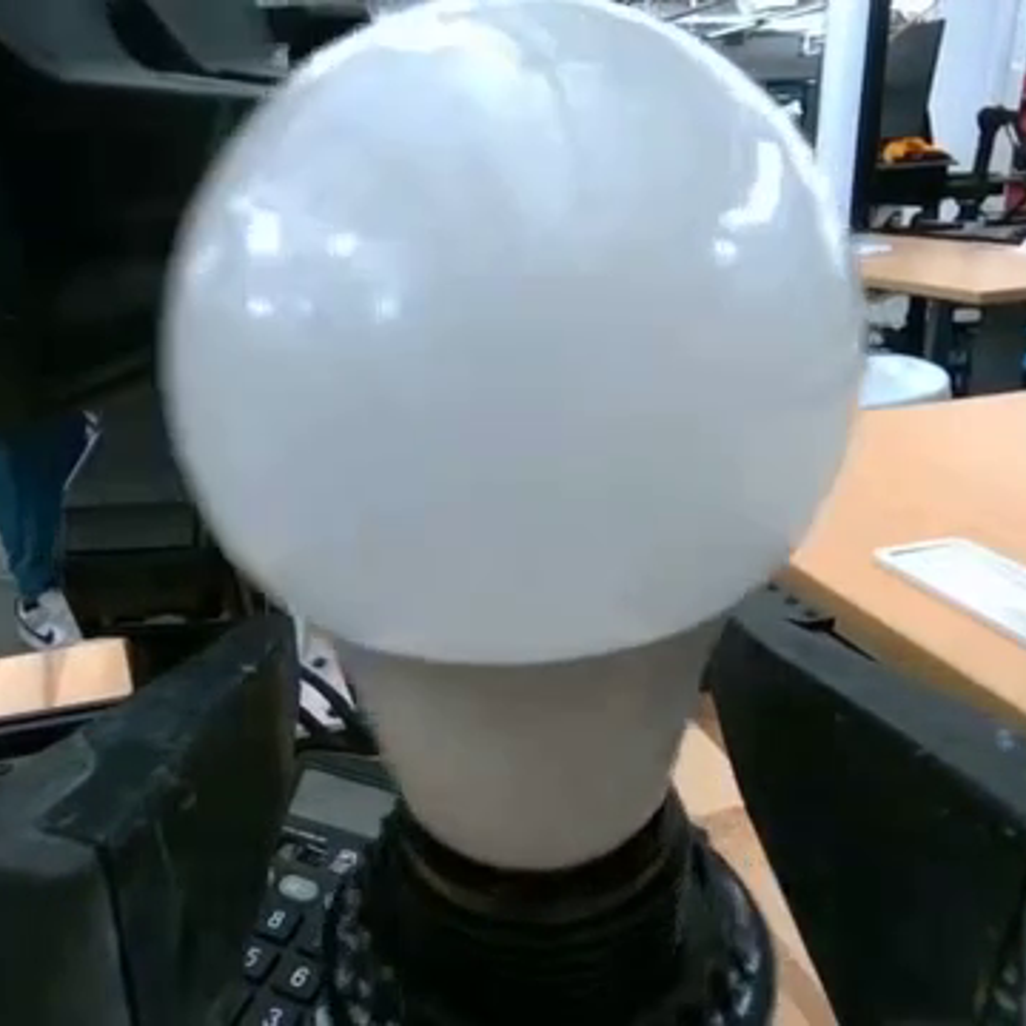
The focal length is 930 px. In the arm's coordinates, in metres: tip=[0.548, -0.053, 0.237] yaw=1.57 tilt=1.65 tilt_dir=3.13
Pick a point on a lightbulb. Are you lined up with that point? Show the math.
Lightbulb: pixel (508, 340)
Spot straight below the gripper: below the picture
Error right in the picture: about -0.001 m
Error up in the picture: about -0.023 m (measured parallel to the ground, though from here the point appears above the landing spot)
Picture right, in the arm's axes = (cos(yaw), sin(yaw)) = (cos(1.57), sin(1.57)) = (0.001, 1.000)
Picture up, in the arm's axes = (-sin(yaw), cos(yaw)) = (-1.000, 0.001)
Move = error right * picture right + error up * picture up = -0.001 * (0.001, 1.000) + (-0.023) * (-1.000, 0.001) = (0.023, -0.001) m
New position = tip + move = (0.548, -0.053) + (0.023, -0.001) = (0.571, -0.054) m
Length of the move = sqrt(0.023^2 + (-0.001)^2) = 0.023 m
Lined up (within 0.02 m)? 0.023 >= 0.02, so no
